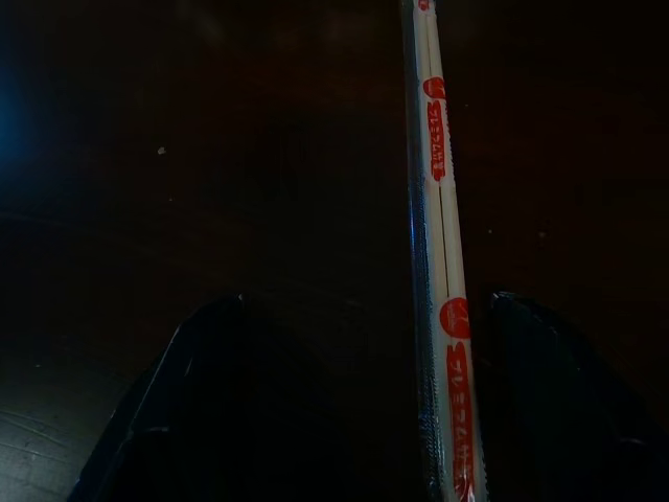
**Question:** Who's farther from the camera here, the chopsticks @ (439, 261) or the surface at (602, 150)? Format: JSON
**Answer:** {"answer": "surface at (602, 150)"}

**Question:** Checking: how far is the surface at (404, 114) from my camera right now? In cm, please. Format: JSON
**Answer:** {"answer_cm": 12.5}

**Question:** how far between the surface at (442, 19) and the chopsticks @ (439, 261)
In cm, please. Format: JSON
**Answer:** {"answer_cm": 9.7}

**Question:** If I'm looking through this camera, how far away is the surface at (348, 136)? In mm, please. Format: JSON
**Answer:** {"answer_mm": 131}

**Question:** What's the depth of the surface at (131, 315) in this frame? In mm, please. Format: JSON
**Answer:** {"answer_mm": 108}

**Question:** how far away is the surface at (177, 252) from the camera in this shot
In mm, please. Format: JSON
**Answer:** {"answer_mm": 114}

